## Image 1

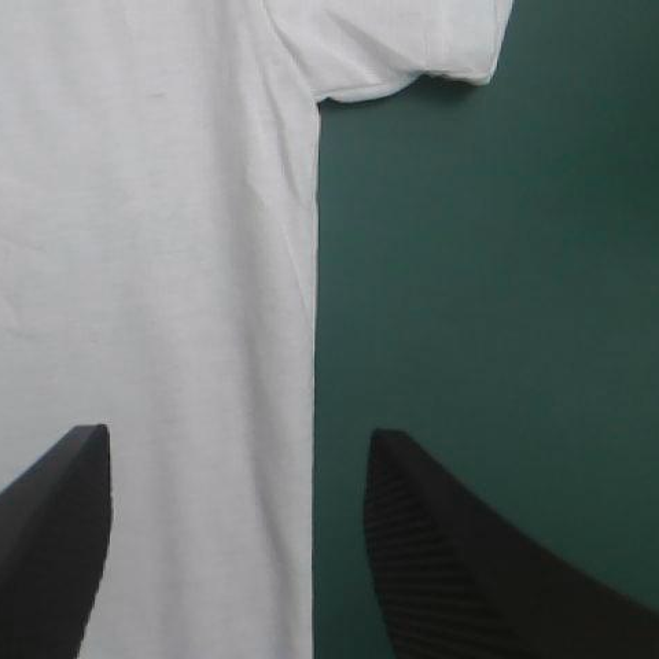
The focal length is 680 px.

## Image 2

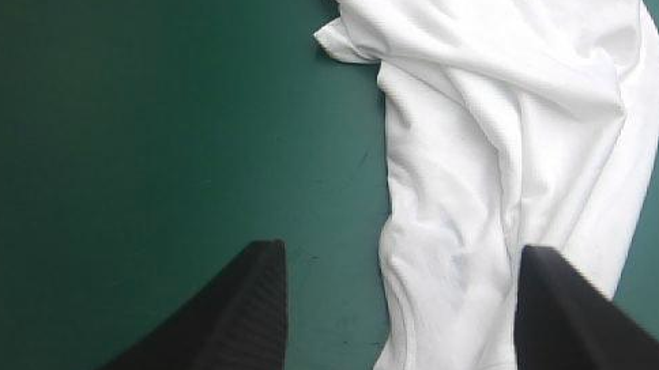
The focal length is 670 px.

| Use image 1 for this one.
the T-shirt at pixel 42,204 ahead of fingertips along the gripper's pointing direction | 12.7 centimetres |
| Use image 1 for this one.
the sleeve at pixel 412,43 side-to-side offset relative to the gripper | 6.1 centimetres to the right |
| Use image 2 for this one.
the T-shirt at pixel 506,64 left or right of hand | Right |
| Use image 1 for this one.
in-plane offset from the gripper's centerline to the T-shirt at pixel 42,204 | 6.7 centimetres to the left; 2.0 centimetres up |
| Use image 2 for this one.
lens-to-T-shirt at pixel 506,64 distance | 48.5 centimetres |
